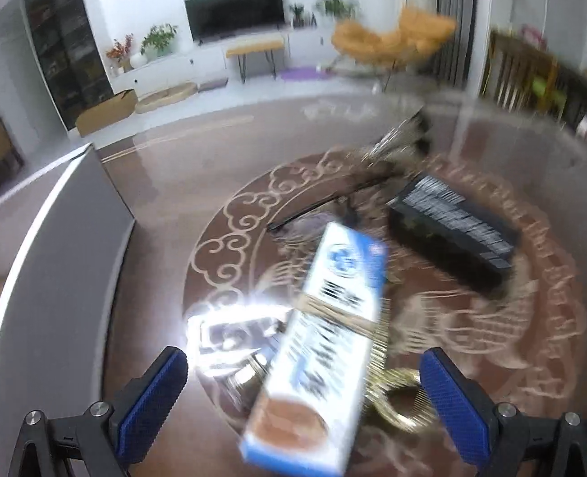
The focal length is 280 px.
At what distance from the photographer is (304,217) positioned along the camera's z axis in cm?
24.8

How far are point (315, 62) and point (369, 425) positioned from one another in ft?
9.317

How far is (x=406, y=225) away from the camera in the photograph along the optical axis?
201 millimetres

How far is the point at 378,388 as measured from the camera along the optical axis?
0.403 feet

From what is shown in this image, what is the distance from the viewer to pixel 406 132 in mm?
213

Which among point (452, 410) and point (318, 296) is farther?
point (318, 296)

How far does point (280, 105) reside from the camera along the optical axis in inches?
17.05

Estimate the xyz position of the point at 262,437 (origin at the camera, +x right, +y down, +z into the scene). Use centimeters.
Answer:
(-1.3, 7.9, 9.0)

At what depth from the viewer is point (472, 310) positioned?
0.172 metres

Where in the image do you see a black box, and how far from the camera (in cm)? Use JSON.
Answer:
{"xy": [453, 231], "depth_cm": 17.8}

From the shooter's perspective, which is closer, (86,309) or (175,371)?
(175,371)

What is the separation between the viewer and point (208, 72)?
221.6cm

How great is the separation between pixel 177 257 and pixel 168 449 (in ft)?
0.524

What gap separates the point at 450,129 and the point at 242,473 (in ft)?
1.561

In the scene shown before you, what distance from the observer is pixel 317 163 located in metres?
0.303

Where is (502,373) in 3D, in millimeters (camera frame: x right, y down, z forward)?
(148, 90, 137)

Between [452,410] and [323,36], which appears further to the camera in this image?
[323,36]

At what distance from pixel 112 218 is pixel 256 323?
177 mm

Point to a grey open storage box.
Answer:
[61,264]
